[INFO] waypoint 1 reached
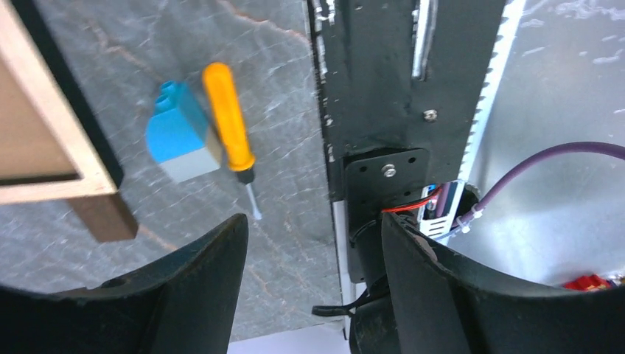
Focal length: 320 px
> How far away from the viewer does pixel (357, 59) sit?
About 7.9 in
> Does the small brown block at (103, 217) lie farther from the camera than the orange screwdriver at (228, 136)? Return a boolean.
True
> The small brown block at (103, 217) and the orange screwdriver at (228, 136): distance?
About 5.0 in
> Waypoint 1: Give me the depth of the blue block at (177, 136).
About 7.2 in
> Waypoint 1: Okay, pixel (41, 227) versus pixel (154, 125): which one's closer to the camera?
Pixel (154, 125)
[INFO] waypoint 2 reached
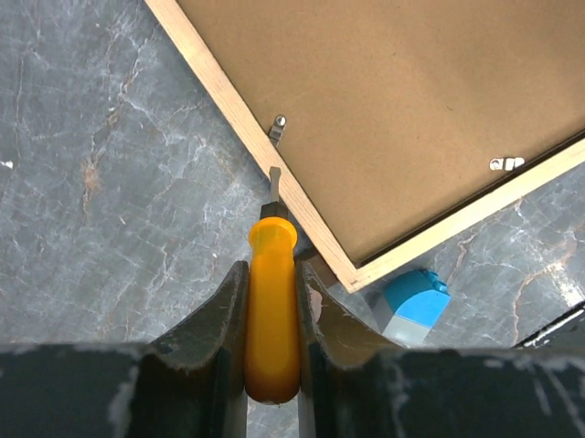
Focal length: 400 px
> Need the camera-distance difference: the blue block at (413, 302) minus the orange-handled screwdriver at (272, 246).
About 5.5 in
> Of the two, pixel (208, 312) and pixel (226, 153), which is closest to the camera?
Pixel (208, 312)
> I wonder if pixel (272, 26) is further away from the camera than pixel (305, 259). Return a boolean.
False
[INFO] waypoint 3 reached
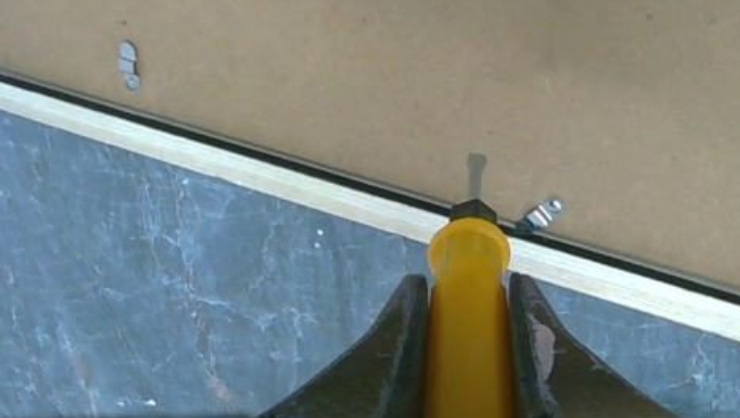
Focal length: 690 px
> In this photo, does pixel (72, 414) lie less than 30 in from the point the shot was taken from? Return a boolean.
True
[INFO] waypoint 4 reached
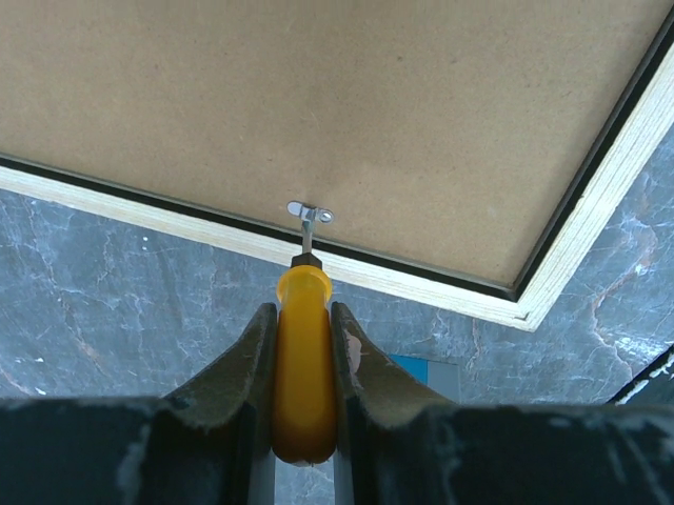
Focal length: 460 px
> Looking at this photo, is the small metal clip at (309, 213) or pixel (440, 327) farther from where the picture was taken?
Pixel (440, 327)
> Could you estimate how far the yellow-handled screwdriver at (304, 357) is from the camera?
About 4.5 in
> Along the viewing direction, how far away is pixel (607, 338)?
About 9.9 in
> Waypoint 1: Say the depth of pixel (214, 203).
About 10.6 in
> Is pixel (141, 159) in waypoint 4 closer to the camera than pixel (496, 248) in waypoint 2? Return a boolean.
True
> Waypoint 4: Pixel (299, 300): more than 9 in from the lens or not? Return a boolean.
False
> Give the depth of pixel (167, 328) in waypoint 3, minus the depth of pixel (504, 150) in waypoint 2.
5.1 in
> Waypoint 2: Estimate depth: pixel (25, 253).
About 11.4 in
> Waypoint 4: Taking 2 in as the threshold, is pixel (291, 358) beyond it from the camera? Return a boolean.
True
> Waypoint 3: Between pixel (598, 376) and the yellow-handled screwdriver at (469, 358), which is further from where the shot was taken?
The yellow-handled screwdriver at (469, 358)
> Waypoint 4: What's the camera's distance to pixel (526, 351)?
About 10.4 in
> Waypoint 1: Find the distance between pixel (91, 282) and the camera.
About 12.4 in
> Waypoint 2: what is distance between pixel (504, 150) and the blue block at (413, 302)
About 4.8 in
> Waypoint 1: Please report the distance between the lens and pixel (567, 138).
About 11.0 in
